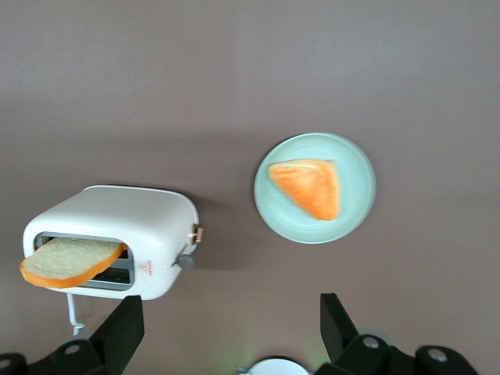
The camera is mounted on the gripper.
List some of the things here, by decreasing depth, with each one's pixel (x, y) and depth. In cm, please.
- light blue plate: [355, 172], 51.7 cm
- bread slice: [312, 184], 50.2 cm
- white toaster: [159, 230], 43.3 cm
- bread slice: [62, 262], 39.3 cm

